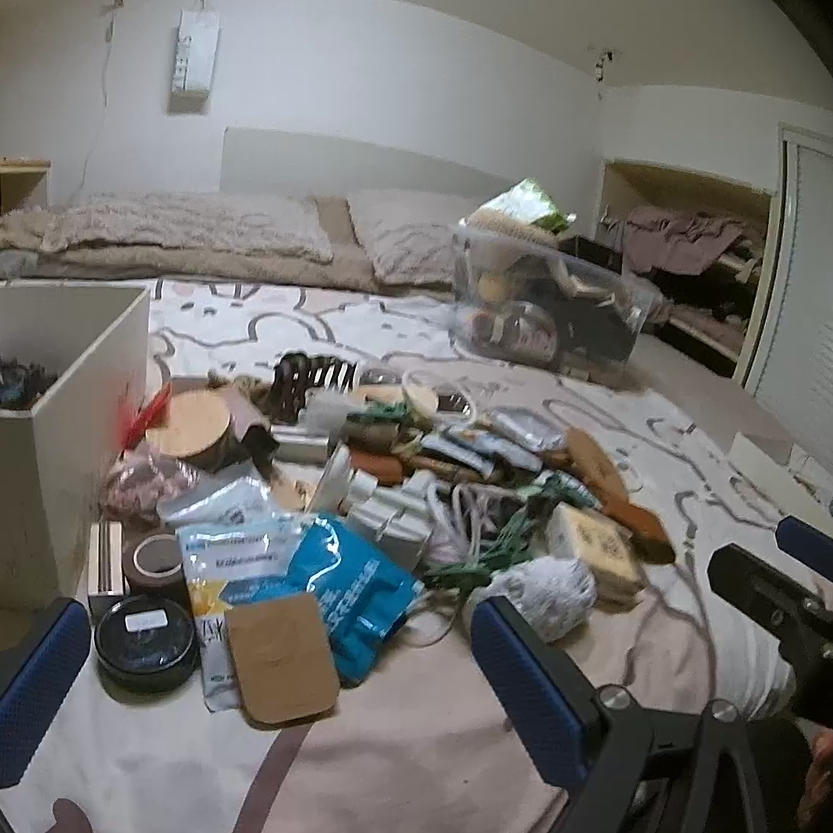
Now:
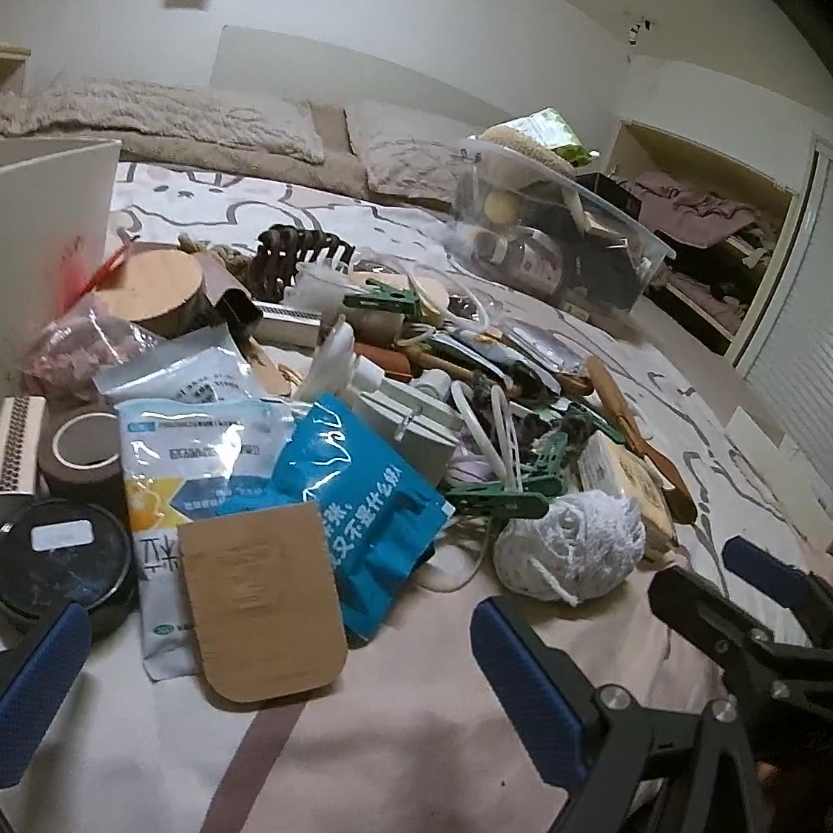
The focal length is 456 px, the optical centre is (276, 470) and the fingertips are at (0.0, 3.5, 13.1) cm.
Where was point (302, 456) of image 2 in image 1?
[306, 560]
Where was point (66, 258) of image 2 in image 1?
[121, 405]
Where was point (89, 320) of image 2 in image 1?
[147, 461]
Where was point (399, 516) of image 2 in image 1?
[378, 595]
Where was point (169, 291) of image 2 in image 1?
[205, 430]
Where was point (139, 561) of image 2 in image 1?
[199, 635]
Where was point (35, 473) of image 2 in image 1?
[122, 578]
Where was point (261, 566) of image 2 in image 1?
[278, 634]
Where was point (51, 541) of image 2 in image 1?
[138, 625]
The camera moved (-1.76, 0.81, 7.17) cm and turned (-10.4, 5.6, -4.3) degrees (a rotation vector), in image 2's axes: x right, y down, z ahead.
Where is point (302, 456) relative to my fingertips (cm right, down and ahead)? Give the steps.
Match in image 1: (306, 560)
Lens distortion: small
With the camera's turn undone = (306, 560) rotated by (10.4, -5.6, 4.3) degrees = (258, 476)
Disparity in x = 258 − 302 = -44 px
Pixels from centre = 258 − 276 = -18 px
Depth = (focal length × move right − pixels from centre × move ahead) ÷ disparity = (456 × (-1.76) − (-18) × 7.17) ÷ (-44) = (-802.56 − (-129.06)) ÷ (-44) = -673.5 ÷ (-44) = 15.3 cm
Right of the camera = (x − centre x) × depth ÷ focal length = (302 − 276) × 15.3 ÷ 456 = 0.9 cm
Down from the camera = (y − centre y) × depth ÷ focal length = (456 − 470) × 15.3 ÷ 456 = -0.5 cm
From the fingertips = (right, down, depth) − fingertips = (0.9, -0.5, 15.3) − (0.0, 3.5, 13.1) = (0.9, -4.0, 2.2) cm
Is that point where the fingertips would close? no
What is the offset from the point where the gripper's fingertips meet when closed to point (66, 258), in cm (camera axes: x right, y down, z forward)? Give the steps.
Match in image 1: (121, 405)
Lens distortion: too large to triangulate
Depth ≈ 22.2 cm
Right of the camera ≈ -12.1 cm
Down from the camera ≈ -12.3 cm
From the fingertips = (right, down, depth) − fingertips = (-12.1, -12.3, 22.2) − (0.0, 3.5, 13.1) = (-12.1, -15.8, 9.1) cm
Is that point where the fingertips would close? no
